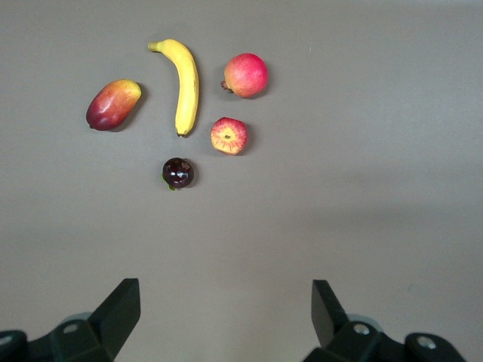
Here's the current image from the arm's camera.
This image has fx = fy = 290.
Does aligning the hand with the small dark fruit at [178, 173] involve moving right? Answer yes or no. no
What is the forward (approach-axis) distance from the jaw tips to the small dark fruit at [178, 173]? Roughly is fine. The small dark fruit at [178, 173]: 40 centimetres.
